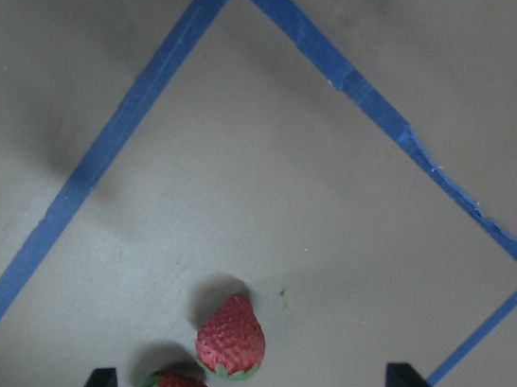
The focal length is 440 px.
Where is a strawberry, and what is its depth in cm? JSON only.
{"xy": [229, 343], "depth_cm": 19.1}
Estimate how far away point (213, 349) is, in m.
0.192
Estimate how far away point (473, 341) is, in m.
0.262
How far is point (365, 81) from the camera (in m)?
0.182
